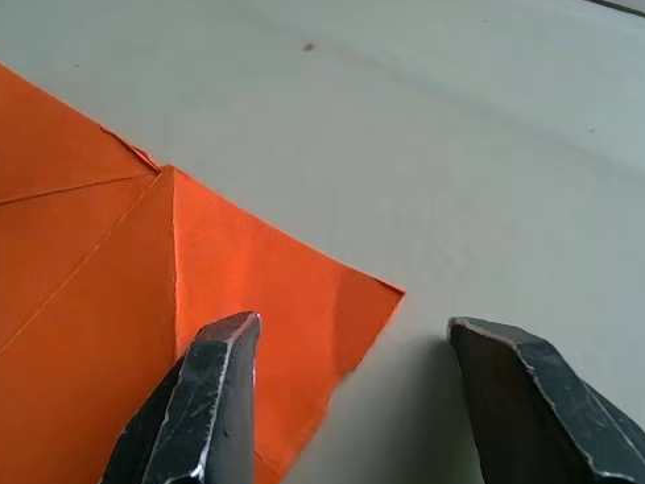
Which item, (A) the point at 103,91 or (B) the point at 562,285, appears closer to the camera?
(B) the point at 562,285

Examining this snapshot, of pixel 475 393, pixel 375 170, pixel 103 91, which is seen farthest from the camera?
pixel 103 91

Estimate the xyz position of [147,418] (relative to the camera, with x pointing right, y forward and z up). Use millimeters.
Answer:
(-23, 66, -23)

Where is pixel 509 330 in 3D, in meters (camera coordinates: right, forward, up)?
(0.031, 0.084, -0.015)

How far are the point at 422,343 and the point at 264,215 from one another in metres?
0.051

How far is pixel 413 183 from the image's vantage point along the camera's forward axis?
0.424 ft

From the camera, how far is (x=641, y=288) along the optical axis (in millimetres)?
106

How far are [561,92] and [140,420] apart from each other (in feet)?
0.432

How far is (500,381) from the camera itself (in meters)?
0.076

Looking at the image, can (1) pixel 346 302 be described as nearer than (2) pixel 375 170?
Yes

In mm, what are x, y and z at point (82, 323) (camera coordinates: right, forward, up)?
(-53, 112, -18)

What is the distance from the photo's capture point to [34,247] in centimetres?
12.6

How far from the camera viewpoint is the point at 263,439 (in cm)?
9.8

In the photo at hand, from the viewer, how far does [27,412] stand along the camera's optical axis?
10.3 cm

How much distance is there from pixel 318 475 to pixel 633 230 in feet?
0.283

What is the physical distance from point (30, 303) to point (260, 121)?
0.075 m

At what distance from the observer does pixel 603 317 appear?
104 millimetres

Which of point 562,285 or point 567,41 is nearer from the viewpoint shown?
point 562,285

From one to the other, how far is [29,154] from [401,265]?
0.351 feet

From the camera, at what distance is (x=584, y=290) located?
0.351 feet

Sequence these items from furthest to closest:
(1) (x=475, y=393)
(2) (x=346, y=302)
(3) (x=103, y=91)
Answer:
(3) (x=103, y=91) → (2) (x=346, y=302) → (1) (x=475, y=393)

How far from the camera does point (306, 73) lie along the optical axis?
0.514 feet

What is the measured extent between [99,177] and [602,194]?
0.125 meters
